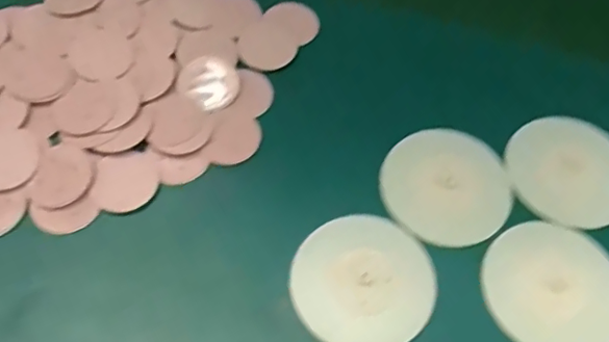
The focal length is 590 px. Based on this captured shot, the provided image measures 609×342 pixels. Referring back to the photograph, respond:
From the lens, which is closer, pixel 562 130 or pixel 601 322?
pixel 601 322

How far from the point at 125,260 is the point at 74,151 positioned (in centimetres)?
8.0

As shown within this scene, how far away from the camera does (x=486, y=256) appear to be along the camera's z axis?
0.373 m

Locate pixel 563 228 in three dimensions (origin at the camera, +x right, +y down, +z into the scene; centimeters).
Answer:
(16.9, 3.7, 38.4)

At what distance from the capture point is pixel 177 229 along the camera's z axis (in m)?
0.379

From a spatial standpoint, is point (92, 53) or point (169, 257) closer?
point (169, 257)

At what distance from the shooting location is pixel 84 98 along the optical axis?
1.318ft

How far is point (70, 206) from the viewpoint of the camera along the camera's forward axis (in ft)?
1.211

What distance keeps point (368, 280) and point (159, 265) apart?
130 mm

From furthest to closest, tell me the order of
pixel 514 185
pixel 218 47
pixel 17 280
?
pixel 218 47 > pixel 514 185 > pixel 17 280

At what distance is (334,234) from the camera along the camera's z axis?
1.204 ft

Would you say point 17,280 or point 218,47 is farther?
point 218,47

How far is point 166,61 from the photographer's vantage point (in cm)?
42.5

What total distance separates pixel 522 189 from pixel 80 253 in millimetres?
287

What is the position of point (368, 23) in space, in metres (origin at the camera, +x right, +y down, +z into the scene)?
(0.051, -0.119, 0.475)

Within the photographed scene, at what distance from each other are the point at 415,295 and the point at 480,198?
8.4 cm

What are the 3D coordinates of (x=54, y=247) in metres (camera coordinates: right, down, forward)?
(-0.154, 0.047, 0.365)

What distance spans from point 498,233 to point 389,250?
76 mm

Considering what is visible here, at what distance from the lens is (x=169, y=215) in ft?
1.245

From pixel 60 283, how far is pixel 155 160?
9.5cm

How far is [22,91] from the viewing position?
0.397 meters

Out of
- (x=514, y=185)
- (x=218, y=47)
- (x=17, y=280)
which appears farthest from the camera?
(x=218, y=47)

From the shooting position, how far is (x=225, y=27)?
44.5 centimetres
